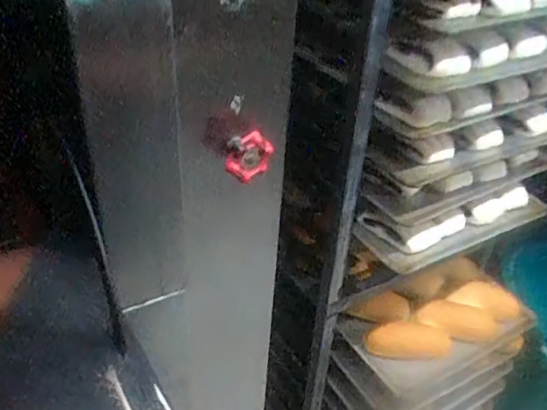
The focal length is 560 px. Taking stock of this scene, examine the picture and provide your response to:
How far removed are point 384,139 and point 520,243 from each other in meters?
0.509

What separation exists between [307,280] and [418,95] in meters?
0.371

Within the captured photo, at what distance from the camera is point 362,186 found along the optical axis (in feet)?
2.495

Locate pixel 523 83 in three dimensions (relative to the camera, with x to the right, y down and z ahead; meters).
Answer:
(0.350, -0.171, 0.792)

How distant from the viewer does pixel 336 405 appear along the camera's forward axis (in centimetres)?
101.3

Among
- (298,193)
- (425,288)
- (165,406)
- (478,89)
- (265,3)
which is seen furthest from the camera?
(425,288)

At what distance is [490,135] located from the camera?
2.548 feet

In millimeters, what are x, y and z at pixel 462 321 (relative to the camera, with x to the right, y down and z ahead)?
(312, 192, 931)

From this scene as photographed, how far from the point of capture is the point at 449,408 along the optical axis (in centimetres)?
101.1

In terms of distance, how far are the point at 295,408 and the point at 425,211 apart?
1.702 ft

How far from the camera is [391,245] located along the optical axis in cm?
79.7

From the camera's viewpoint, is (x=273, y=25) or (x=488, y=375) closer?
(x=273, y=25)

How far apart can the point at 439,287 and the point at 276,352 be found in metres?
0.316

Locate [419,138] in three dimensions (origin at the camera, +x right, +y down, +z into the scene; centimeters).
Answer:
(18.3, -8.3, 70.5)

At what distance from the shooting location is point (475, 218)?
2.808ft

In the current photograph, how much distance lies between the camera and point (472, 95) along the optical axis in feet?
2.313

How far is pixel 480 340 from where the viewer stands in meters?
0.937

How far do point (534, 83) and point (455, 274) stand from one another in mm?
368

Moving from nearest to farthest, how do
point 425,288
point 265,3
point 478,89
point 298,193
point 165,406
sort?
point 165,406
point 265,3
point 478,89
point 298,193
point 425,288

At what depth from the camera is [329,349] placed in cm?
92.8

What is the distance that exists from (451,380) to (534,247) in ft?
0.988

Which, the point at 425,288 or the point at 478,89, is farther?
the point at 425,288

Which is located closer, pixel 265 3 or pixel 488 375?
pixel 265 3
